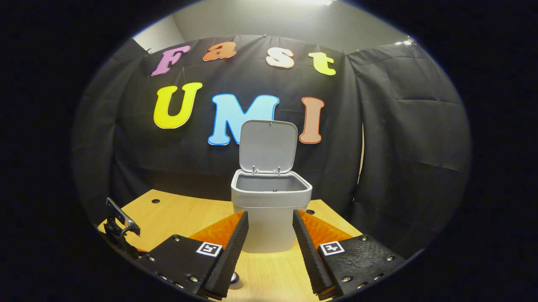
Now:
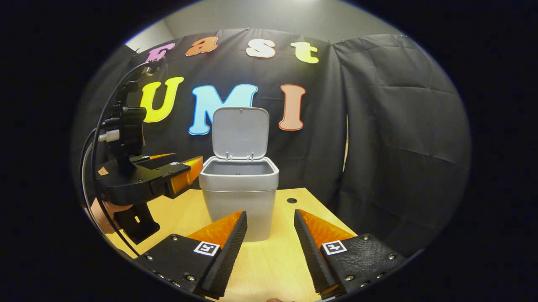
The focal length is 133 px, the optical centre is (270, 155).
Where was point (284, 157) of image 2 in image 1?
[303, 170]
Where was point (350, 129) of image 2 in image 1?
[366, 142]
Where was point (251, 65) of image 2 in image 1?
[271, 75]
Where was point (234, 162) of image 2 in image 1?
[261, 176]
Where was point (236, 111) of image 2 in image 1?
[265, 124]
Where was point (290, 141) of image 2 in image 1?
[308, 154]
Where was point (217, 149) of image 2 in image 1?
[244, 162]
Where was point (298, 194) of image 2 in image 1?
[315, 206]
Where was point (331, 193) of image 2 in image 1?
[346, 203]
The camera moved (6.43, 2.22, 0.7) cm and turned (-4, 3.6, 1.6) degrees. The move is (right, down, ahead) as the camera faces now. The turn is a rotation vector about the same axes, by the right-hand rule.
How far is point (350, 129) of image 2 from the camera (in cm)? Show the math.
Same point in image 1: (366, 142)
Lens distortion: too large to triangulate
Depth by eye ≈ 69.0 cm
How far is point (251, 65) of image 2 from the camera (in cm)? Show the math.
Same point in image 1: (271, 75)
Lens distortion: too large to triangulate
Depth by eye ≈ 60.1 cm
